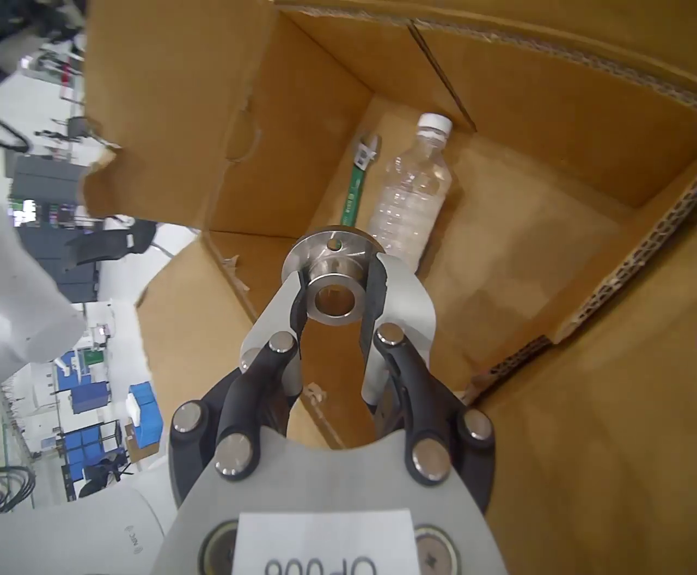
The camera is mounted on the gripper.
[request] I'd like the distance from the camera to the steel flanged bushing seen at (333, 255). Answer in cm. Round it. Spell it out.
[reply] Thirteen centimetres.
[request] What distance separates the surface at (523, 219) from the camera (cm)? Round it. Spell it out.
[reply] Twenty-two centimetres.
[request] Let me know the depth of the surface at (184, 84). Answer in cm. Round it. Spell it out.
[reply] Twenty-one centimetres.
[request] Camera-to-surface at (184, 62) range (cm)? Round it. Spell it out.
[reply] Twenty centimetres.
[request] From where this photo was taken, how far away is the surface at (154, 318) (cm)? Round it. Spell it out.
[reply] Twenty-eight centimetres.
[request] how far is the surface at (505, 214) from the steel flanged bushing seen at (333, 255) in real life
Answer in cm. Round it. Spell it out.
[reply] Nineteen centimetres.
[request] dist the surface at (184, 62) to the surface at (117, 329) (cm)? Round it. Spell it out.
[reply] Five hundred twenty-four centimetres.
